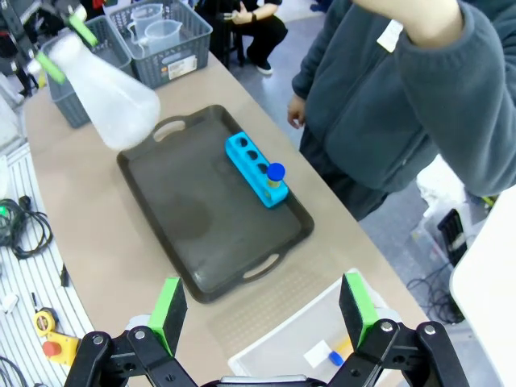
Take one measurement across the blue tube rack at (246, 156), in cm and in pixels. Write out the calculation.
True size ≈ 17.3 cm
Edges: (232, 136), (280, 201)
Apparent size = sqrt((280 - 232)^2 + (201 - 136)^2) = 81 px
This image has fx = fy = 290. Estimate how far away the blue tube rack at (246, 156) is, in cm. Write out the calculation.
Distance = focal length * true size / apparent size = 290 * 17.3 / 81 = 61.9 cm
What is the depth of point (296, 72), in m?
2.10
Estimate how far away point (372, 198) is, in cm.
75.7
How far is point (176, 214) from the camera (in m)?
0.59
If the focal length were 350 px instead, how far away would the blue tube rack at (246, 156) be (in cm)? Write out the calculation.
Distance = focal length * true size / apparent size = 350 * 17.3 / 81 = 74.8 cm
